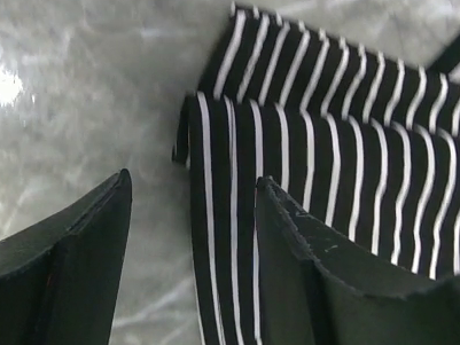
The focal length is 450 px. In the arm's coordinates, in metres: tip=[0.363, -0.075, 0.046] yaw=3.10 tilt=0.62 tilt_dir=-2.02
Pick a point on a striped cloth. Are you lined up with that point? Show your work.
Striped cloth: at (450, 178)
Going straight down, the gripper lands at: (173, 150)
Gap right in the image ≈ 0.121 m
Gap up in the image ≈ -0.017 m
Image right, in the arm's axes = (cos(yaw), sin(yaw)) = (cos(3.10), sin(3.10)) = (-0.999, 0.042)
Image up, in the arm's axes = (-sin(yaw), cos(yaw)) = (-0.042, -0.999)
Move = gap right × image right + gap up × image up = 0.121 × (-0.999, 0.042) + (-0.017) × (-0.042, -0.999) = (-0.120, 0.022) m
Target = tip + move = (0.363, -0.075) + (-0.120, 0.022) = (0.243, -0.053) m
Distance to move = √((-0.120)² + 0.022²) = 0.122 m
Lined up (within 0.02 m)? 0.122 ≥ 0.02, so no
